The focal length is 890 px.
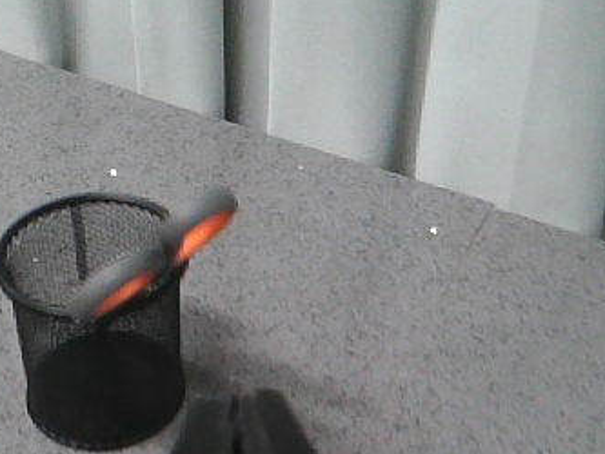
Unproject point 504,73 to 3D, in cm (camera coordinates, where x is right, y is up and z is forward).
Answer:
(12.3, 9.4, 55.5)

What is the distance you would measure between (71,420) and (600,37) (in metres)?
0.358

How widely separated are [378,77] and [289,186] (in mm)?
96

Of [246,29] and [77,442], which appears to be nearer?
[77,442]

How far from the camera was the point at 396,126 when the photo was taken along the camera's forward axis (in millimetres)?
635

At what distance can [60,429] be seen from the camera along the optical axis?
420 millimetres

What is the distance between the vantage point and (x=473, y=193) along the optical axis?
61.5 centimetres

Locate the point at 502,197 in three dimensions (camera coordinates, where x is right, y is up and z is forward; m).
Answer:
(0.132, 0.020, 0.603)

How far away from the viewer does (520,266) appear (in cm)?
56.2

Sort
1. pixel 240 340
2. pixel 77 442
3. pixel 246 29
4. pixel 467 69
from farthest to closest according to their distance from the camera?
pixel 246 29, pixel 467 69, pixel 240 340, pixel 77 442

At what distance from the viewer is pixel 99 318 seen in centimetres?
35.4

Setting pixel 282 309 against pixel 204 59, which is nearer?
pixel 282 309

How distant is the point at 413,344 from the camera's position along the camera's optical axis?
1.650 feet

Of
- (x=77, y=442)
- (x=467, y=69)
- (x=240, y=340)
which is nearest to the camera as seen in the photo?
(x=77, y=442)

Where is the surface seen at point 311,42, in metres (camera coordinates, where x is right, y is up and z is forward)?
(0.006, 0.125, 0.604)

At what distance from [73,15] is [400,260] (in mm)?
356

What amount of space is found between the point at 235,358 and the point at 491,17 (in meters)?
0.254

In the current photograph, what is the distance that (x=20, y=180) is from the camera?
0.601 metres

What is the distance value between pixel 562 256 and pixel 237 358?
22.2 centimetres

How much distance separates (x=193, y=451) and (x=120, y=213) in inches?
13.61

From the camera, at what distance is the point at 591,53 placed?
526 millimetres

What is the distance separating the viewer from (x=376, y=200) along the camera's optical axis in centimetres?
60.7

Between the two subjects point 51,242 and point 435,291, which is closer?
point 51,242
